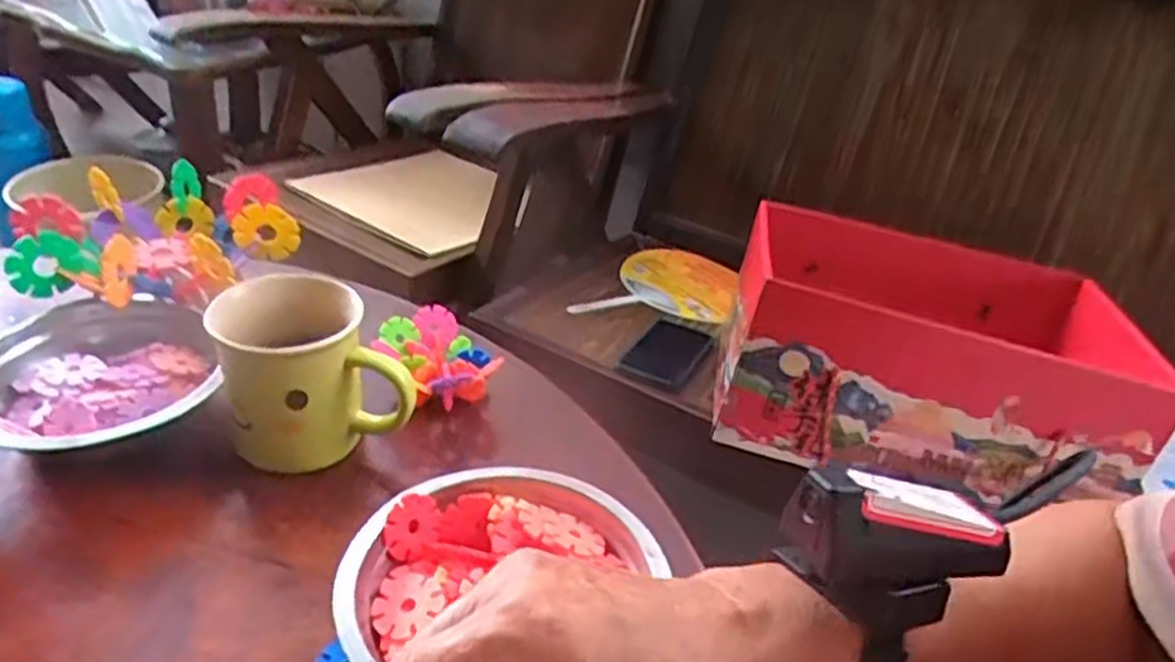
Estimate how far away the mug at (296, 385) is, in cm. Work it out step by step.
Opposite edges: (267, 273), (319, 470)
Actual span ≈ 11.8 cm
Span in the image = √((319 − 267)² + (470 − 273)²) = 204 px
Focal length ≈ 810 px
Depth = focal length × actual span / span in the image = 810 × 11.8 / 204 = 46.9 cm
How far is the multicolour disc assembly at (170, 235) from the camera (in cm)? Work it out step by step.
Opposite edges: (13, 228), (301, 228)
Actual span ≈ 20.1 cm
Span in the image = 301 − 13 = 288 px
Depth = focal length × actual span / span in the image = 810 × 20.1 / 288 = 56.5 cm
